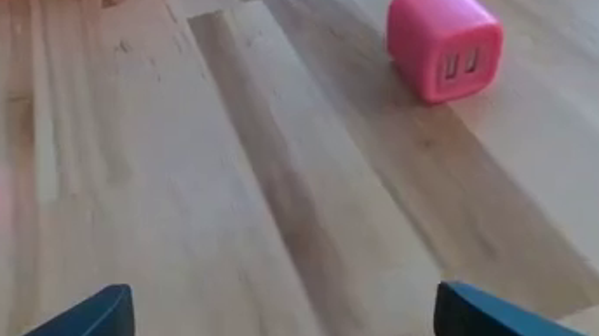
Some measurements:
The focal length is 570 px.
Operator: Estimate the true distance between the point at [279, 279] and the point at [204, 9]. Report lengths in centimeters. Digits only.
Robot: 19.0
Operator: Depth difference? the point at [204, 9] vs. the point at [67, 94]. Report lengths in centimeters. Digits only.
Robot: 4.7
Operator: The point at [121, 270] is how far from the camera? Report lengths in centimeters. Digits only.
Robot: 19.7
